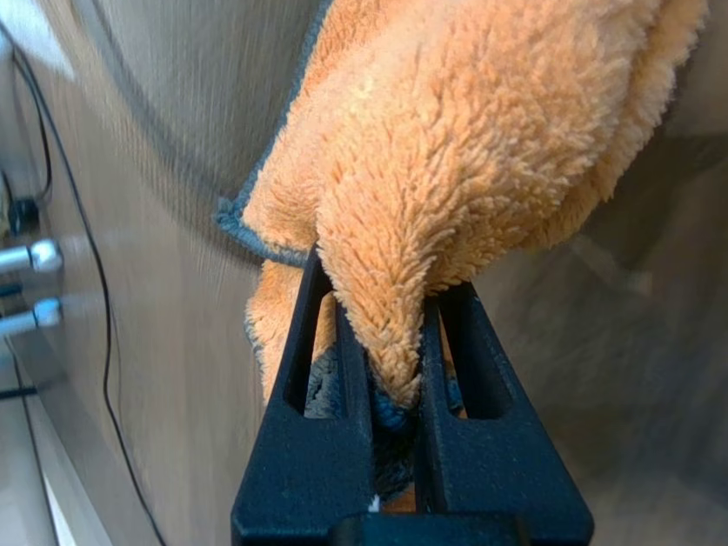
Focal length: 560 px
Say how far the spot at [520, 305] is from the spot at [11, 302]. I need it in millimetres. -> Looks like 1467 millimetres.
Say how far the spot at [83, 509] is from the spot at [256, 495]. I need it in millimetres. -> Looks like 1546 millimetres.
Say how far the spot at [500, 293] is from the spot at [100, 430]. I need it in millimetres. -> Looks like 974 millimetres.
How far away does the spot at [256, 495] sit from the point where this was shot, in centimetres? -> Around 7.3 centimetres.
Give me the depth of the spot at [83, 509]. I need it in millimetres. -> It's 1346 millimetres away.
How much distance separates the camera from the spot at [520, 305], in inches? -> That's 9.8 inches.
